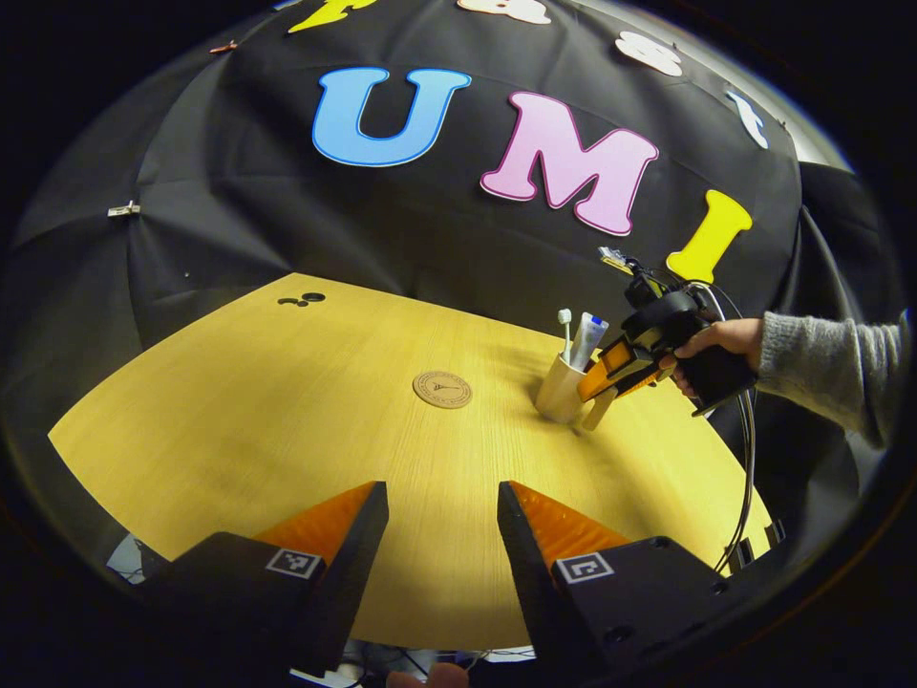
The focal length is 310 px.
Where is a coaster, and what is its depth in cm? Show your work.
Position in the image: (438, 385)
Edge pixels: (414, 389), (470, 389)
Size in pixels = 470 − 414 = 56 px
True size ≈ 8.8 cm
Distance from the camera = focal length × true size / size in pixels = 310 × 8.8 / 56 = 48.7 cm
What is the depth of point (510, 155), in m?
0.492
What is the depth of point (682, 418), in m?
0.541
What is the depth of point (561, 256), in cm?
63.5
